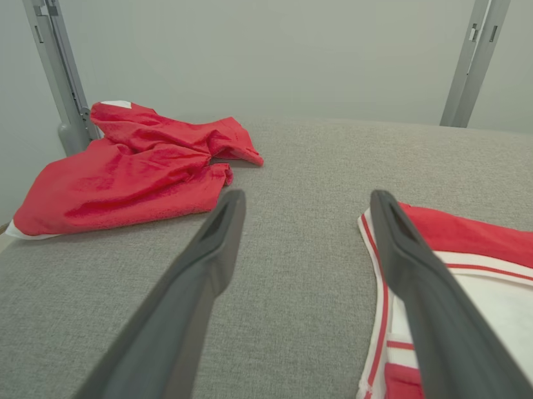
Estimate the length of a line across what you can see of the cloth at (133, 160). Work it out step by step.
Actual size ≈ 22.0 cm
Edge pixels: (38, 175), (251, 143)
Size in the image = √((251 - 38)² + (175 - 143)²) = 215 px
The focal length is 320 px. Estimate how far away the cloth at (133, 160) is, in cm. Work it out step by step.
Distance from the camera = focal length · actual size / size in the image = 320 · 22.0 / 215 = 32.7 cm
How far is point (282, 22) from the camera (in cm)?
72.5
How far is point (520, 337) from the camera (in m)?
0.195
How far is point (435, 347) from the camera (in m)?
0.062
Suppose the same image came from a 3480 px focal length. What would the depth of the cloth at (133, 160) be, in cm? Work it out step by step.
Distance from the camera = focal length · actual size / size in the image = 3480 · 22.0 / 215 = 356.1 cm
